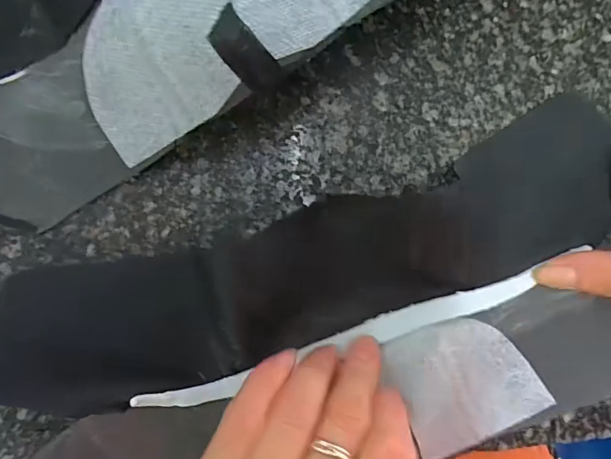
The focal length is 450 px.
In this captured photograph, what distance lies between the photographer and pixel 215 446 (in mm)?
169

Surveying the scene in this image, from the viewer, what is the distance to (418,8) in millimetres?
227

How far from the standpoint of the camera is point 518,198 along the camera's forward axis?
0.733ft

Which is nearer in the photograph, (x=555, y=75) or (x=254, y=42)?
(x=254, y=42)

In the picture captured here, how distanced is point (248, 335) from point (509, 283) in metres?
0.128

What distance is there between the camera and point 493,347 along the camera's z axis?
21.6cm

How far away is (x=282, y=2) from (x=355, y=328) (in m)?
0.142

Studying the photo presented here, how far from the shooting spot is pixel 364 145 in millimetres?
224

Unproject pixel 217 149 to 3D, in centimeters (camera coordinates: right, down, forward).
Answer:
(-4.3, -3.9, 22.0)

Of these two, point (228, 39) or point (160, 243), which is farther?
point (160, 243)

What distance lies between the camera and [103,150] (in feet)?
0.676

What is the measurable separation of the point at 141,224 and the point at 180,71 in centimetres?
8.0

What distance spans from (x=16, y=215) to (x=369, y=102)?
175 millimetres

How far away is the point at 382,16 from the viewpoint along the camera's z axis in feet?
0.739

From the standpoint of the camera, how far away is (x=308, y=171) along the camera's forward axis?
22.2 cm

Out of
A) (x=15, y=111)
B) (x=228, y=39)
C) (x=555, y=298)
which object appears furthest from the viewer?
(x=555, y=298)

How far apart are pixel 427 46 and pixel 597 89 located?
0.090 meters

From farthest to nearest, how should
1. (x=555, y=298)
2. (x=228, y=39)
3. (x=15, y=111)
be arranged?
(x=555, y=298) > (x=15, y=111) > (x=228, y=39)

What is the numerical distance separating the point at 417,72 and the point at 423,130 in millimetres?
29

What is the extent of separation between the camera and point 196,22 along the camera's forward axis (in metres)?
0.158

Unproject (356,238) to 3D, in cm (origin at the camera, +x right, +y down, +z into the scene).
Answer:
(2.3, 0.4, 20.2)

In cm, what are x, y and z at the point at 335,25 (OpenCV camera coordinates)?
(1.1, -7.7, 17.1)

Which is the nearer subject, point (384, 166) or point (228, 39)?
point (228, 39)
